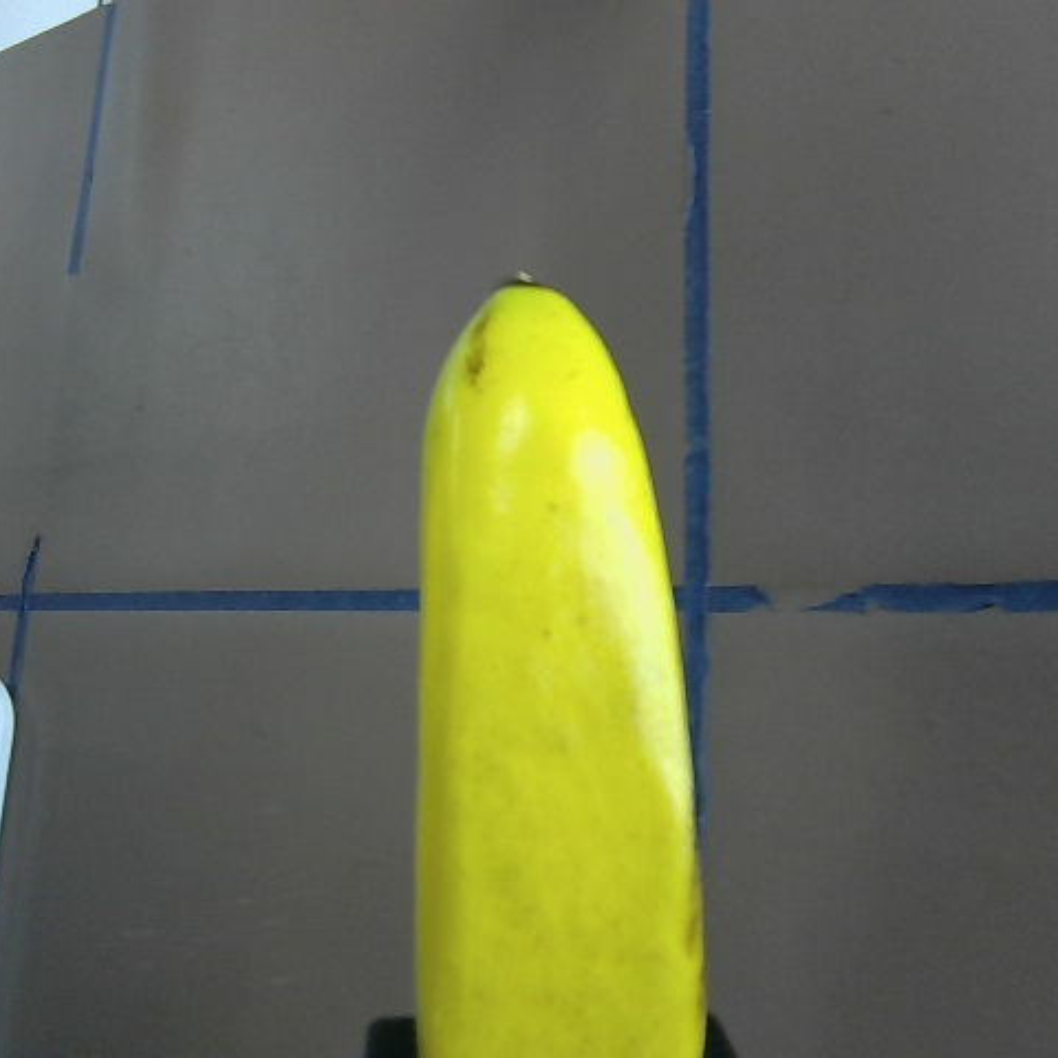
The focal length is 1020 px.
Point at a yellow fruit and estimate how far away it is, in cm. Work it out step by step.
Pixel: (558, 843)
Edges: (422, 670), (679, 670)
Size in the image = 679 - 422 = 257 px
True size: about 3.2 cm
Distance = focal length * true size / size in the image = 1020 * 3.2 / 257 = 12.7 cm
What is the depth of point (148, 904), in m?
0.502
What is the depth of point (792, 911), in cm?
34.9
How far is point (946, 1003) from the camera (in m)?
0.320
